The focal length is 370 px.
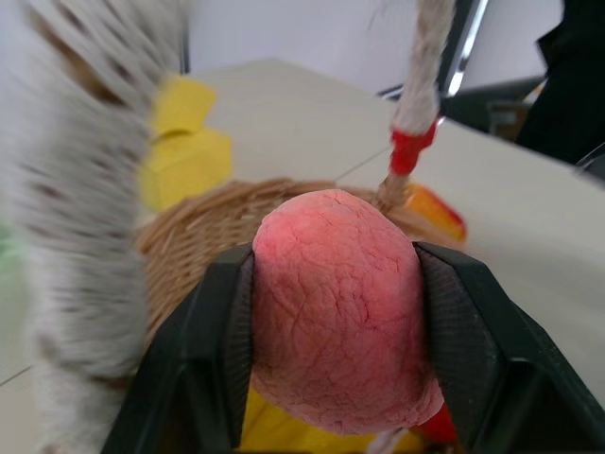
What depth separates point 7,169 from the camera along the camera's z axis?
0.065 metres

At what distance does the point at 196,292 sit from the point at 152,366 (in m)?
0.016

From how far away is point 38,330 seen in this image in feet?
0.242

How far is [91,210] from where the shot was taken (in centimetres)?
6.8

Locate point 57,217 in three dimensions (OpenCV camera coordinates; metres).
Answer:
(-0.045, -0.002, 0.067)

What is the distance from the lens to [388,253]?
87 mm

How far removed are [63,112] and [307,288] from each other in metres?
0.056

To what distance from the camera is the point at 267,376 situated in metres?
0.086

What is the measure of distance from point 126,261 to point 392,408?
65mm

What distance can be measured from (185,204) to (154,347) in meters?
0.175

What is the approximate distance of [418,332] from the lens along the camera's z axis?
0.084 meters

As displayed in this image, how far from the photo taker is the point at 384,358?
0.267ft

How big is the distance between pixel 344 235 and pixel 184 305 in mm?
38

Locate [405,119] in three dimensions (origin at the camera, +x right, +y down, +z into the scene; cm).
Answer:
(5.7, -6.1, 20.9)

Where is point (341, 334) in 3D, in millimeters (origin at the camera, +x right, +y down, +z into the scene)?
(8, 23, 80)

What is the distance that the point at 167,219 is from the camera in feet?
0.722

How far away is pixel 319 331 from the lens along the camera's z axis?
0.080 m

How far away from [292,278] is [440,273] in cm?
3.2
